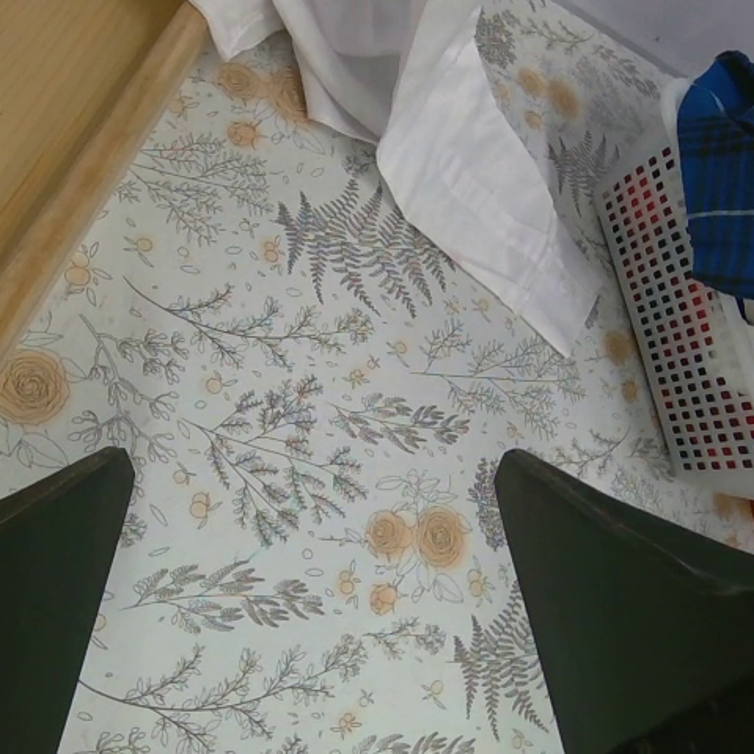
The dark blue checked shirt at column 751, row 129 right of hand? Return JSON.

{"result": true}

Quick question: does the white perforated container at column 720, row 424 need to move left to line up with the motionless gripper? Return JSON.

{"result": true}

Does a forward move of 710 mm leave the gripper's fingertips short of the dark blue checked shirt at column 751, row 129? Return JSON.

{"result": false}

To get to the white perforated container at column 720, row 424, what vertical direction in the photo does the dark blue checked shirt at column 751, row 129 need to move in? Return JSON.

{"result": "down"}

